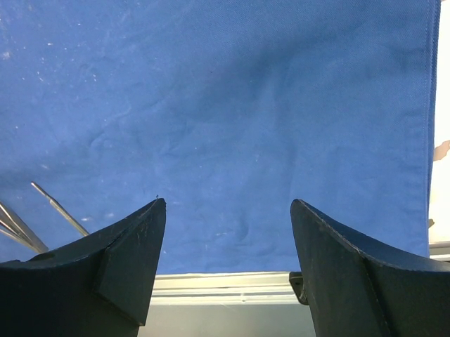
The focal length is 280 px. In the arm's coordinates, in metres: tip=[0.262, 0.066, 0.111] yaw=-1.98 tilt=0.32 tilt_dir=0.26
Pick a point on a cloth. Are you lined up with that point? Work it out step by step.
Cloth: at (232, 105)
Going straight down, the gripper lands at: (253, 125)
Offset right in the picture ≈ -0.017 m
Offset up in the picture ≈ 0.017 m
Picture right, in the arm's axes = (cos(yaw), sin(yaw)) = (cos(-1.98), sin(-1.98)) = (-0.398, -0.917)
Picture up, in the arm's axes = (-sin(yaw), cos(yaw)) = (0.917, -0.398)
Move = offset right · picture right + offset up · picture up = -0.017 · (-0.398, -0.917) + 0.017 · (0.917, -0.398) = (0.022, 0.009) m
Target = tip + move = (0.262, 0.066) + (0.022, 0.009) = (0.284, 0.075) m
Distance to move = √(0.022² + 0.009²) = 0.024 m
Lined up (within 0.02 m)? 0.024 ≥ 0.02, so no
